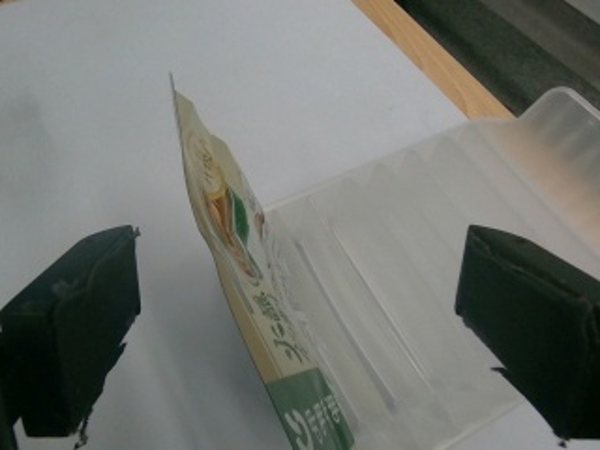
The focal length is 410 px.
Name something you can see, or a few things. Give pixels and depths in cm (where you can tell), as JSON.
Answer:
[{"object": "box", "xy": [430, 244], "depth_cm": 27.4}, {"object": "packet", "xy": [242, 263]}]

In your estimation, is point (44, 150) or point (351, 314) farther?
point (44, 150)

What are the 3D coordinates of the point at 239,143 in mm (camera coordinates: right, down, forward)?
(-50, -66, 328)

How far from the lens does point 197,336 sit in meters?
0.256

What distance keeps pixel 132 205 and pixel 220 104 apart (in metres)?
0.117

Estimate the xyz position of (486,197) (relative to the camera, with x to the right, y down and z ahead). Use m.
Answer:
(0.115, -0.017, 0.263)

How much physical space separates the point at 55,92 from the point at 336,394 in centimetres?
32.8

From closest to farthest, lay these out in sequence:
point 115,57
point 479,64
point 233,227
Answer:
point 233,227
point 115,57
point 479,64

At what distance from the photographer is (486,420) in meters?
0.163

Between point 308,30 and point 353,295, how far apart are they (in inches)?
10.52

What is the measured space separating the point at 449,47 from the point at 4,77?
1.345 metres

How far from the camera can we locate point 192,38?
1.235ft

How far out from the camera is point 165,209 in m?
0.294

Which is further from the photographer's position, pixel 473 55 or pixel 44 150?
pixel 473 55

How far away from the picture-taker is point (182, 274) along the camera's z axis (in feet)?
0.896

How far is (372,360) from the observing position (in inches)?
10.18

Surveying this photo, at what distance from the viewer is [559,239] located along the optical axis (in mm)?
258

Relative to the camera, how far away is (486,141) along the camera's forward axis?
279 mm
